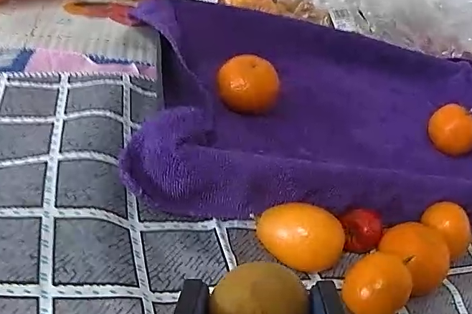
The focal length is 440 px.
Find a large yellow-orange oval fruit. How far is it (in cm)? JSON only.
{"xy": [303, 234], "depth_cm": 19.8}
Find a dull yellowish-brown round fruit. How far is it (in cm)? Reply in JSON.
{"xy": [259, 309], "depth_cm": 10.4}
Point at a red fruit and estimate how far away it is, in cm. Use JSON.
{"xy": [363, 225], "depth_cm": 22.0}
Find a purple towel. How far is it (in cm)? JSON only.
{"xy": [343, 140], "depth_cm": 30.1}
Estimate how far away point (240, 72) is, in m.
0.27
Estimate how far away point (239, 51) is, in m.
0.35
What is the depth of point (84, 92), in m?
0.26
